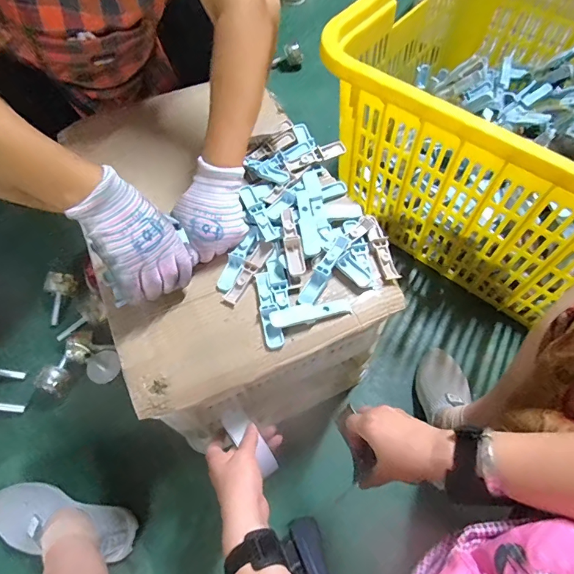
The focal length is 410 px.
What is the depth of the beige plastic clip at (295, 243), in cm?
49.7
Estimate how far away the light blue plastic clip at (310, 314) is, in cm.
47.6
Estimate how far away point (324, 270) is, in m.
0.491
